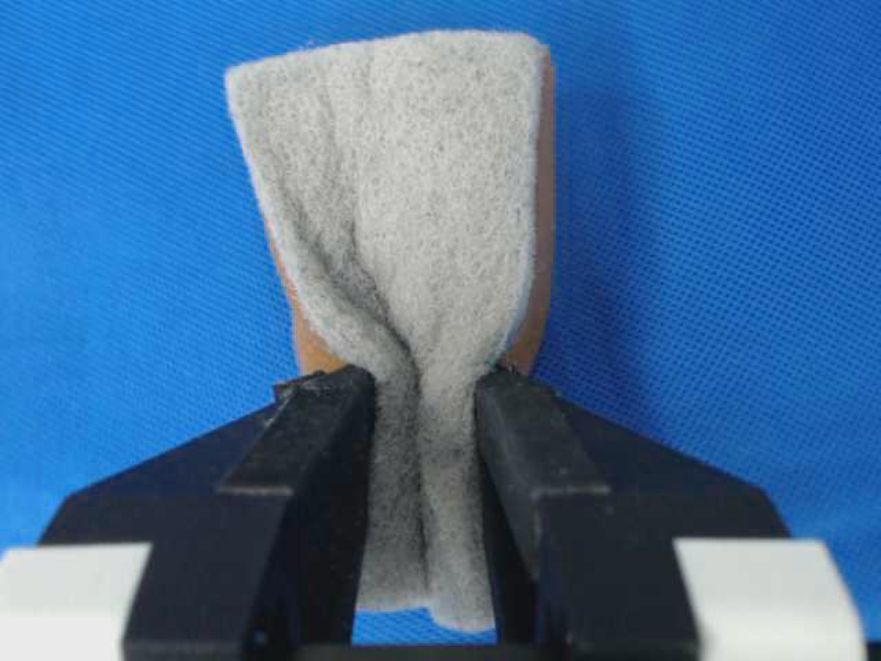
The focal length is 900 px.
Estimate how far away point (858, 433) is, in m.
0.173
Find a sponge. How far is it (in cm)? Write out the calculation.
Position in the image: (399, 205)
Edge pixels: (384, 39), (462, 630)
Size in the image = √((462 − 384)² + (630 − 39)²) = 596 px
Physical size ≈ 10.5 cm
Depth = focal length × physical size / size in the image = 900 × 10.5 / 596 = 15.9 cm
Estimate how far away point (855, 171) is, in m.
0.177
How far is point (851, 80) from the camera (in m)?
0.179
